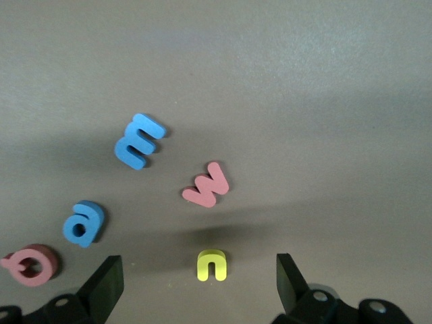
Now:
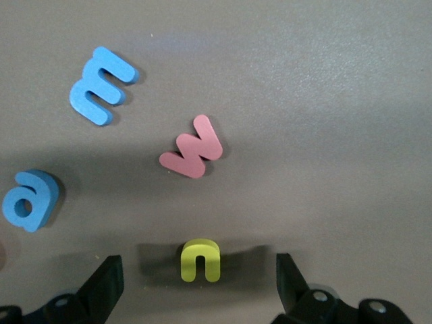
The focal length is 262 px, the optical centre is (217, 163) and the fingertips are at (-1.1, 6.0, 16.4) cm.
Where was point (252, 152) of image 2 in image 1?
[250, 186]
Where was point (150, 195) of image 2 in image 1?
[174, 218]
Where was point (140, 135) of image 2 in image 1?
[167, 175]
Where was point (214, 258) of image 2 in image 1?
[222, 264]
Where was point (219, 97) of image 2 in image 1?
[227, 146]
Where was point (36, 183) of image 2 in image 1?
[88, 212]
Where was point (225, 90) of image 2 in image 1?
[231, 141]
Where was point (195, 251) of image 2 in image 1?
[207, 259]
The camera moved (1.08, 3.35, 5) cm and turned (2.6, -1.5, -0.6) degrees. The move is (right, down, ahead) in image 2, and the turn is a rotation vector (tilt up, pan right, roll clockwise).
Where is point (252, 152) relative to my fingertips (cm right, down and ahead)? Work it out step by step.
Same point in image 1: (250, 186)
Lens distortion: small
Without the rotation = (250, 186) rotated by (-2.6, 1.5, 0.6) degrees = (257, 199)
Disparity in y = 199 − 152 = 47 px
Pixels from centre = 199 − 163 = 36 px
Depth = (focal length × move down − pixels from centre × move ahead) / disparity = (262 × 3.35 − 36 × 5) / 47 = (877.7 − 180) / 47 = 697.7 / 47 = 14.8 cm
Right of the camera = (x − centre x) × depth / focal length = (252 − 217) × 14.8 / 262 = 2.0 cm
Down from the camera = (y − centre y) × depth / focal length = (152 − 163) × 14.8 / 262 = -0.6 cm
Offset = (right, down, depth) − fingertips = (2.0, -0.6, 14.8) − (-1.1, 6.0, 16.4) = (3.1, -6.6, -1.6) cm
Between the fingers? no
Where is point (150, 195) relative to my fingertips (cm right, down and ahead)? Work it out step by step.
Same point in image 1: (174, 218)
Lens distortion: small
Without the rotation = (174, 218) rotated by (-2.6, 1.5, 0.6) degrees = (180, 230)
Disparity in y = 230 − 195 = 35 px
Pixels from centre = 230 − 163 = 67 px
Depth = (focal length × move down − pixels from centre × move ahead) / disparity = (262 × 3.35 − 67 × 5) / 35 = (877.7 − 335) / 35 = 542.7 / 35 = 15.5 cm
Right of the camera = (x − centre x) × depth / focal length = (150 − 217) × 15.5 / 262 = -4.0 cm
Down from the camera = (y − centre y) × depth / focal length = (195 − 163) × 15.5 / 262 = 1.9 cm
Offset = (right, down, depth) − fingertips = (-4.0, 1.9, 15.5) − (-1.1, 6.0, 16.4) = (-2.9, -4.1, -0.9) cm
Between the fingers? no
